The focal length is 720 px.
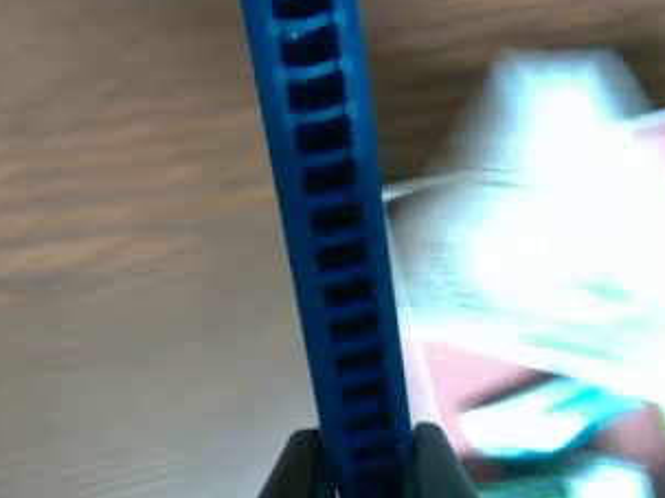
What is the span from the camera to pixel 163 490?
1.031 ft

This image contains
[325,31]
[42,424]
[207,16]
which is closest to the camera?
[325,31]

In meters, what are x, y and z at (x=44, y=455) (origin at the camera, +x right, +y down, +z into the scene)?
(-0.123, 0.088, 0.311)

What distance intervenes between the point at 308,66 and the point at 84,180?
27.6cm

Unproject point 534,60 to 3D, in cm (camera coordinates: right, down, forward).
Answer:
(10.0, -9.3, 34.4)

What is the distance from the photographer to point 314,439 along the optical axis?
0.288 feet

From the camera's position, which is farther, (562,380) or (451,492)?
(562,380)

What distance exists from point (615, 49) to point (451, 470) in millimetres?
323

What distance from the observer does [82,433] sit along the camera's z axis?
313mm

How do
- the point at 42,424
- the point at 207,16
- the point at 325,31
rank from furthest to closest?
the point at 207,16 > the point at 42,424 > the point at 325,31

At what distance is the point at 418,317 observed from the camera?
0.323m

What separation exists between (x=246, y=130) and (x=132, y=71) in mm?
59

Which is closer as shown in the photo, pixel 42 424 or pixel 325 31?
pixel 325 31

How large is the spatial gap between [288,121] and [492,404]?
0.925 feet

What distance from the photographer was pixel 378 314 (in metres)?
0.079

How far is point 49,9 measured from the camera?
32.6cm

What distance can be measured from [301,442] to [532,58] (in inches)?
11.81

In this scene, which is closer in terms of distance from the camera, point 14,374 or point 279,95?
point 279,95

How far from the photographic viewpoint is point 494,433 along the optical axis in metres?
0.326

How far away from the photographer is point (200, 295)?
1.057 ft

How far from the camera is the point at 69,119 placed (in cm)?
32.3

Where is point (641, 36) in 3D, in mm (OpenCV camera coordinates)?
(156, -108, 350)

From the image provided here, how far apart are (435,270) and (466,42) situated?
0.114m
